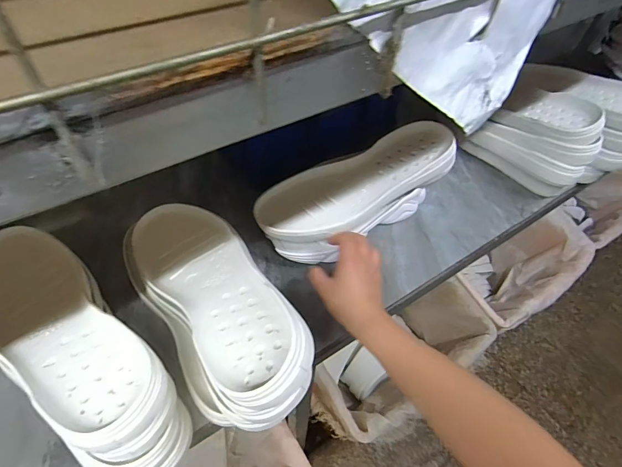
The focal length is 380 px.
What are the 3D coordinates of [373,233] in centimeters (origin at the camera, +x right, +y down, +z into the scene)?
(9.9, 0.0, 60.1)

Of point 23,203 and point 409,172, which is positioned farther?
point 409,172

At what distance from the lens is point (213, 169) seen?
2.225 ft

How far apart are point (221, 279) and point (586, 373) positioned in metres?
1.616

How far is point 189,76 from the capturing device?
13.2cm

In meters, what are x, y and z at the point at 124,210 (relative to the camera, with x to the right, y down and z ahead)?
(-0.298, -0.037, 0.604)

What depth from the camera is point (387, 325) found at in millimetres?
403

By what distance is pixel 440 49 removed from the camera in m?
0.189

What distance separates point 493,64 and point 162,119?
0.601 ft

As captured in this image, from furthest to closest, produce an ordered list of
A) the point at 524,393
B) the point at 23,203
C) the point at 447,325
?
1. the point at 524,393
2. the point at 447,325
3. the point at 23,203

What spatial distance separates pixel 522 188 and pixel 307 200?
1.305ft

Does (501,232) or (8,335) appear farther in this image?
(501,232)

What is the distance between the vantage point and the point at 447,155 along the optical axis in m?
0.534

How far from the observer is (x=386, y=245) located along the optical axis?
1.907 ft

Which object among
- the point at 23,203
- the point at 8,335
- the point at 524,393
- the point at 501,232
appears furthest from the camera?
the point at 524,393

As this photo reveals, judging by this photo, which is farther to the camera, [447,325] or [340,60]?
[447,325]

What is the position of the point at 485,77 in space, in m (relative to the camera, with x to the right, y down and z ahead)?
(0.099, -0.088, 0.215)

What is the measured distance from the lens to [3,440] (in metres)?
0.391

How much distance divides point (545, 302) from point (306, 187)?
0.858 m

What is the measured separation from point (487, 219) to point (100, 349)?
57.1 cm

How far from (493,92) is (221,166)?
0.533 m

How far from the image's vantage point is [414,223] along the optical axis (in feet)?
2.004

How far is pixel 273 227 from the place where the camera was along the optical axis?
497 millimetres
